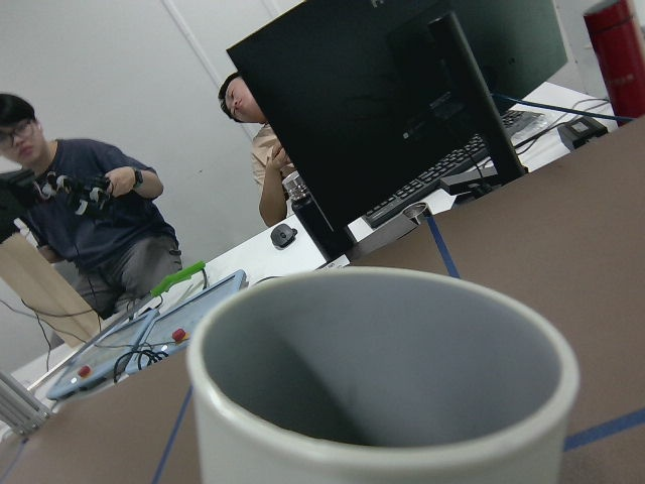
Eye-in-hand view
Prompt: which of the point at x=359, y=277 and the point at x=15, y=209 does the camera see from farther away
Response: the point at x=15, y=209

Prompt: Give the depth of the point at x=194, y=53 relative to the camera. A rough figure will do. Say it as you would aloud.
Response: two hundred thirty-seven centimetres

Prompt: How much distance separates the camera from the point at x=340, y=352? A rough figure will do. Say it as you would aloud.
Response: fifteen centimetres

Prompt: Work out how far the point at x=217, y=56 is from the camera's viewpoint. A rough figure will do. Say it as you would aloud.
Response: two hundred thirty-eight centimetres

Prompt: What depth does the camera see the point at x=489, y=335 at? A rough figure will do. Say it as you would aloud.
Response: thirteen centimetres

Prompt: From where this photo was taken, how far away is the point at x=533, y=275? A rough figure will do. Say it as you would aloud.
Response: forty-seven centimetres

